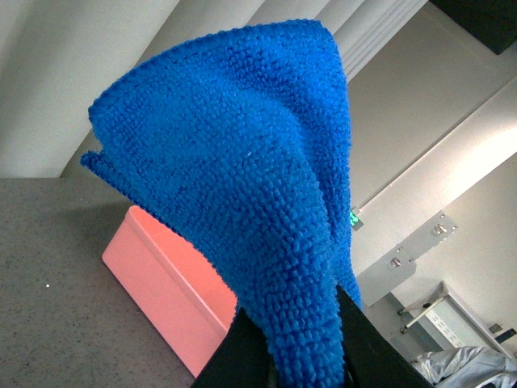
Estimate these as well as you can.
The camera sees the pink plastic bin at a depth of 43 centimetres.
